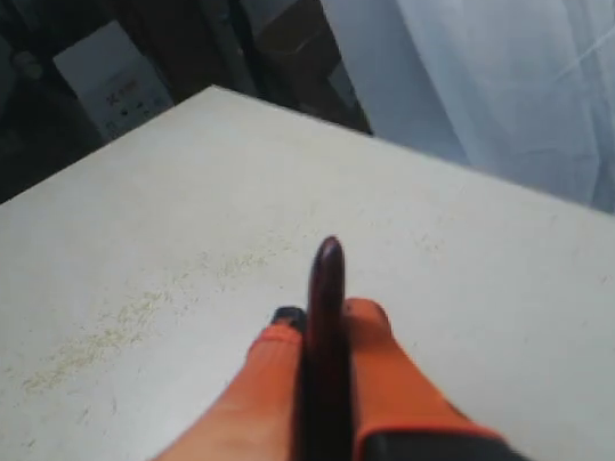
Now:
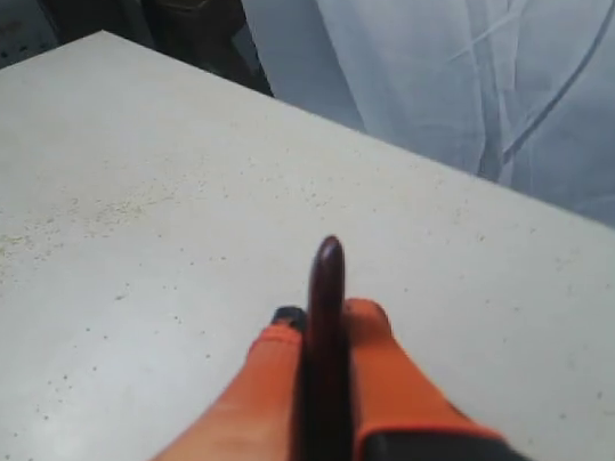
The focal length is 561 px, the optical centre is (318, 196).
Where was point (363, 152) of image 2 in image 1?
[471, 187]
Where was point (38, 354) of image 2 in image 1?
[186, 406]
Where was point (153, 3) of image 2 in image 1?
[252, 55]
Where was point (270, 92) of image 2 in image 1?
[369, 131]
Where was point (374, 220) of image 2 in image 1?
[490, 260]
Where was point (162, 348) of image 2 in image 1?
hidden
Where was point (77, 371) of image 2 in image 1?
hidden
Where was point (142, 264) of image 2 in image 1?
[268, 315]
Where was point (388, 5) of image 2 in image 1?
[482, 33]
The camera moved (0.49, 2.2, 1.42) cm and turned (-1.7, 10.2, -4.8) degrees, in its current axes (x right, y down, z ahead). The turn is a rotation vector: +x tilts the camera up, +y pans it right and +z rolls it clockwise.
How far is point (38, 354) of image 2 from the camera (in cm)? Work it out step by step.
Match in image 1: (186, 406)
Lens distortion: small
With the camera's turn undone = (186, 406) rotated by (1.7, -10.2, 4.8) degrees = (59, 383)
Shift in y = 383 - 354 = 29 px
Pixels from centre = 383 - 196 = 187 px
Depth = (focal length × move down - pixels from centre × move ahead) / shift = (561 × 2.2 - 187 × 1.42) / 29 = (1234.2 - 265.54) / 29 = 968.66 / 29 = 33.4 cm
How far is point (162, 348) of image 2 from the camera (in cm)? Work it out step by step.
Match in image 1: hidden, so can't triangulate
Depth ≈ 32.0 cm
